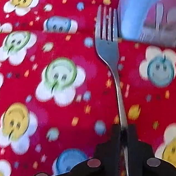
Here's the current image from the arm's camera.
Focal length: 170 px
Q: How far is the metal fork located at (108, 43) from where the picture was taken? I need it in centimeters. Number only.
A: 14.8
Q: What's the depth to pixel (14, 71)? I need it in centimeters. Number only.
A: 14.1
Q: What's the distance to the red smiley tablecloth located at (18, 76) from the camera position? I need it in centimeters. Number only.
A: 14.0
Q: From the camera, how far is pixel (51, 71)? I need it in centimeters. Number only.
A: 14.0
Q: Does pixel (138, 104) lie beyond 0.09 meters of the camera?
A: Yes
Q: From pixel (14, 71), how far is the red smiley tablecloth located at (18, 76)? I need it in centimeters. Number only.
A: 0.7
